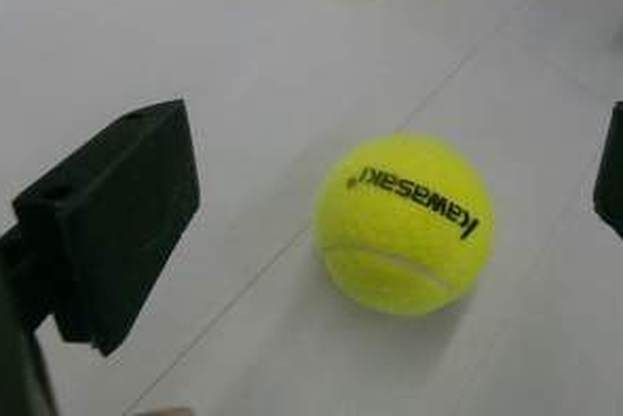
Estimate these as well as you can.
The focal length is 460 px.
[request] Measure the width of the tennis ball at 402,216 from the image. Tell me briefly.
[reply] About 0.060 m, judging by the image.
